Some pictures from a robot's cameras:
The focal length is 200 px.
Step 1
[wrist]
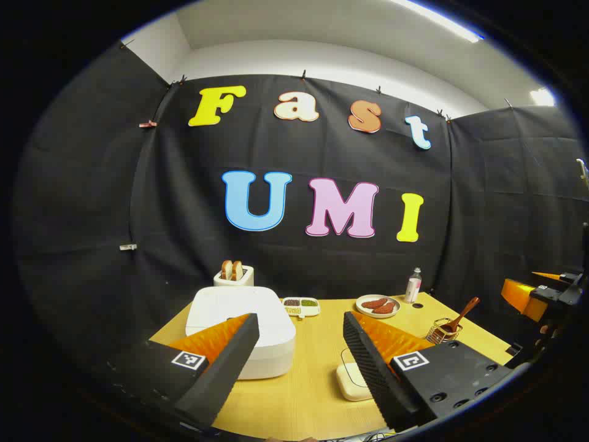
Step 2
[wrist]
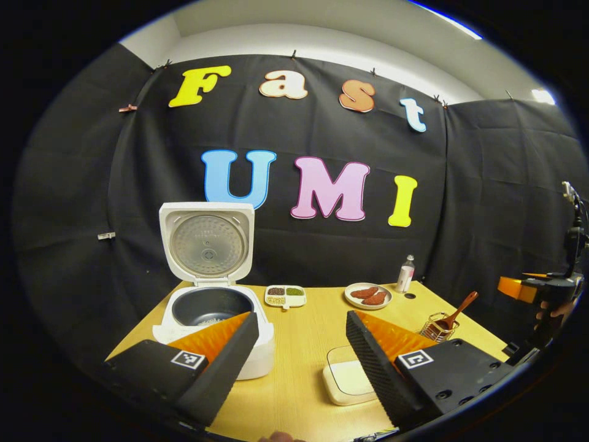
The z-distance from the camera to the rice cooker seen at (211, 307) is 19.0 in.
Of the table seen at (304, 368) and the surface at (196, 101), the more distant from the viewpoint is the surface at (196, 101).
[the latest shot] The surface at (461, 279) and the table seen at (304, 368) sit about 37.1 in from each other.
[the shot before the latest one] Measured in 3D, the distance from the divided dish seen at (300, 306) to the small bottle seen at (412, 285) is 20.1 in.
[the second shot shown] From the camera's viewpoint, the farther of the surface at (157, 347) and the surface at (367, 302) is the surface at (367, 302).
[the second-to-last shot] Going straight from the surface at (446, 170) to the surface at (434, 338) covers 41.3 in.
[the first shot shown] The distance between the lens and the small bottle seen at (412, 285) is 28.3 in.
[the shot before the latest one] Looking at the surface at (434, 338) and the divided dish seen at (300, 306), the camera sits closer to the surface at (434, 338).
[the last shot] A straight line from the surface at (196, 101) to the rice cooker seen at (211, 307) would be 40.3 in long.
